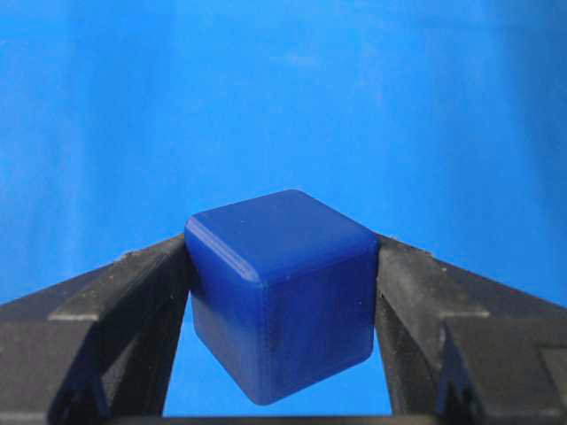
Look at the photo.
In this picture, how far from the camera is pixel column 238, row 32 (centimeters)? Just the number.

46.3

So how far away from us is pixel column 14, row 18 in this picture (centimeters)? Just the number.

43.4

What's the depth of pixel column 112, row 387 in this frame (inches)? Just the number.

4.6

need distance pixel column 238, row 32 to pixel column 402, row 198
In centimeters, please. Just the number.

18.7

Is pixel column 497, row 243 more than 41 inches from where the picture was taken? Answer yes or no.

no

